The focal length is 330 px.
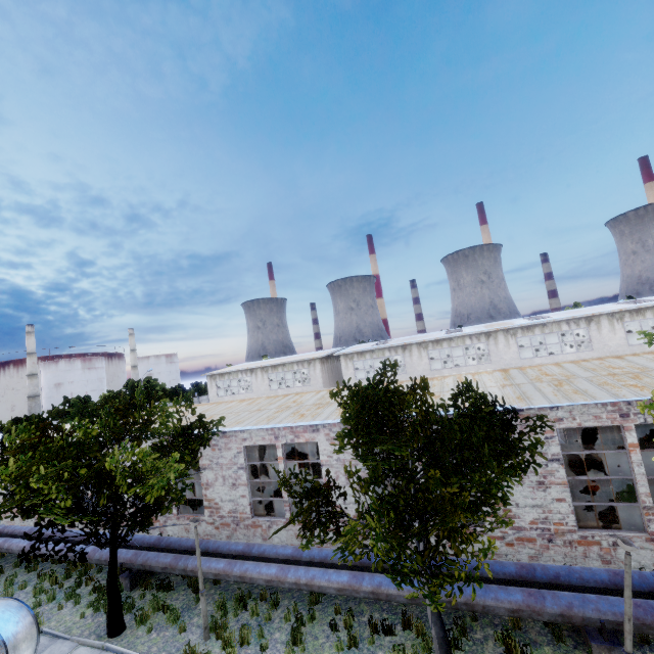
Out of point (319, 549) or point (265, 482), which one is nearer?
point (319, 549)

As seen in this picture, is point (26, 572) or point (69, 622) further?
point (26, 572)

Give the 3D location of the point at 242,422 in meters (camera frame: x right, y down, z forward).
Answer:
(-4.03, 4.57, 15.63)

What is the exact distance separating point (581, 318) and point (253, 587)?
31719 millimetres

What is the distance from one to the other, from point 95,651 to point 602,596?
13748 millimetres

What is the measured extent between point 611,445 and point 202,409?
81.6 feet

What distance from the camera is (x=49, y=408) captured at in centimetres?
7744

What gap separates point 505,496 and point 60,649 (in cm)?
1369

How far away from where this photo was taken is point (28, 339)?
240ft

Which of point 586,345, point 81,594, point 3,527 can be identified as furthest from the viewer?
point 586,345

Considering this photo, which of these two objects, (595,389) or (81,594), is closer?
(595,389)

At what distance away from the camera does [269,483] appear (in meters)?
17.7

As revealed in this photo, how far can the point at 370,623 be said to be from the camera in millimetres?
8930

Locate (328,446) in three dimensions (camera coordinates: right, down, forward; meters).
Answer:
(0.06, 4.79, 13.15)

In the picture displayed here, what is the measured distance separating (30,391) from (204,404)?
7523cm

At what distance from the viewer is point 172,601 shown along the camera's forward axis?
1141 cm

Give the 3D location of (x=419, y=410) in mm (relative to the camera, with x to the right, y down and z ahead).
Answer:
(1815, 1635, 6418)

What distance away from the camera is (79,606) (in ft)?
39.0

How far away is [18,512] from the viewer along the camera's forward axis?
878 centimetres

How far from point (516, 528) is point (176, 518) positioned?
14.7 meters

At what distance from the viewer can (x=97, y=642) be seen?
9.84m

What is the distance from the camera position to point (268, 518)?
14.2 metres

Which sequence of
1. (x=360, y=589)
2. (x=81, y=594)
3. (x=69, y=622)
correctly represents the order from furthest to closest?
(x=81, y=594) → (x=69, y=622) → (x=360, y=589)
